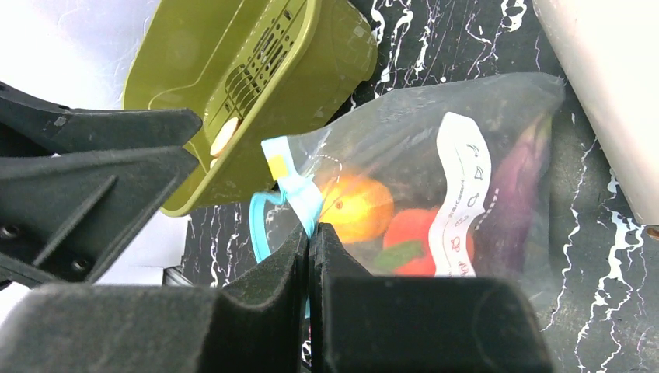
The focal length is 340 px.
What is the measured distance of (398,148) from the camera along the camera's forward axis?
0.20m

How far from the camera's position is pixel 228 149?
38.9cm

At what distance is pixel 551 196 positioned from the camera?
33.9 centimetres

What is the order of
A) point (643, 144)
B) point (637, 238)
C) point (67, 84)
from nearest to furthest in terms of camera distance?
1. point (643, 144)
2. point (637, 238)
3. point (67, 84)

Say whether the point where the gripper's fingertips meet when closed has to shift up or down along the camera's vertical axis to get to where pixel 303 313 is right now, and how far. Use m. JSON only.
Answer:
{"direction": "down", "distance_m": 0.027}

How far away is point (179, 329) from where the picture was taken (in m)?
0.03

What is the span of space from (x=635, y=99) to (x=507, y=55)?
23.7cm

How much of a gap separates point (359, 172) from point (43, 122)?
18.9 cm

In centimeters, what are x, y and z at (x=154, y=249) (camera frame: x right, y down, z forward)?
(-39.2, 13.4, 74.8)

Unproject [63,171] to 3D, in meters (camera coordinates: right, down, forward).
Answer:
(-0.114, -0.008, 0.142)

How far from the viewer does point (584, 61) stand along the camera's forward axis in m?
0.18

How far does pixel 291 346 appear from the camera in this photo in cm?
8.7

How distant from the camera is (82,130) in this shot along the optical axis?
0.20m

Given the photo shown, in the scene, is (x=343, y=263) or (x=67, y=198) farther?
(x=67, y=198)

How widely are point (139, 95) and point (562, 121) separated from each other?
598 millimetres

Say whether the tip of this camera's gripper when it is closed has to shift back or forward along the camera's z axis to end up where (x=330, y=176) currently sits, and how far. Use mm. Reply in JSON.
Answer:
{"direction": "forward", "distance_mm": 24}

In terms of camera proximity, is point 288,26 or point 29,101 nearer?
point 29,101

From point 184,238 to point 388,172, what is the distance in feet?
2.21

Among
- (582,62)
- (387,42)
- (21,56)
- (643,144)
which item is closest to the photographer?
(643,144)

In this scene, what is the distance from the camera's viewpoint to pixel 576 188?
327 millimetres

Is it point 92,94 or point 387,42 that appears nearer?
point 387,42

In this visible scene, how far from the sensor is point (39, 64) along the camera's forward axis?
519 mm

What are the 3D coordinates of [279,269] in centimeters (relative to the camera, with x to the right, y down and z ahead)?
(-1.4, 2.2, 9.4)

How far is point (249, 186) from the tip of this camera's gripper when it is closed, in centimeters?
36.3

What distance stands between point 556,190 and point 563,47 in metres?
0.18

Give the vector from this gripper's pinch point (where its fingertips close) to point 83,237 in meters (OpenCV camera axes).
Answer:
(-0.108, 0.005, 0.008)

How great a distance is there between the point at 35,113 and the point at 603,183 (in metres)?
0.45
